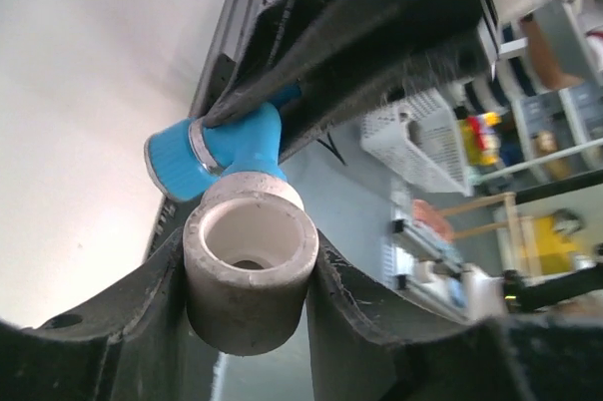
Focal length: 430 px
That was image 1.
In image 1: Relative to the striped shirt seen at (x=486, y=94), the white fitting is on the left in the image.
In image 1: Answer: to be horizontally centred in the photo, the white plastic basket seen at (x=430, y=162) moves left.
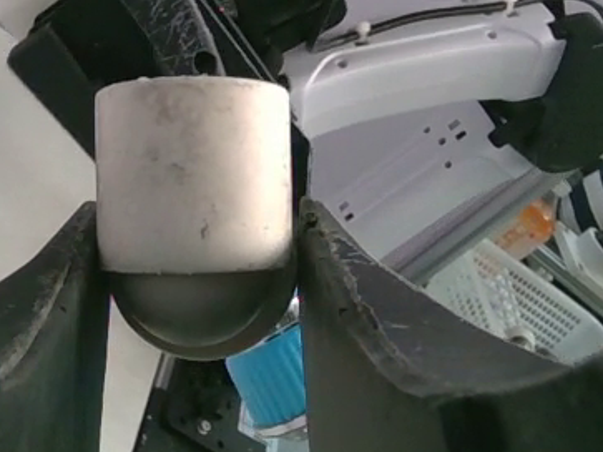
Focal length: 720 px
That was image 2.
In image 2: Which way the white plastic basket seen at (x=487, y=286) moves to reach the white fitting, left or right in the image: left.
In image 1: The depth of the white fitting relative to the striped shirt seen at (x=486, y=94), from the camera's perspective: closer.
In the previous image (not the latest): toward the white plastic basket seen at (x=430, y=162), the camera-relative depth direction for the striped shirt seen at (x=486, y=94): closer
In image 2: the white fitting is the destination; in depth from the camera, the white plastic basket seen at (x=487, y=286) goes closer
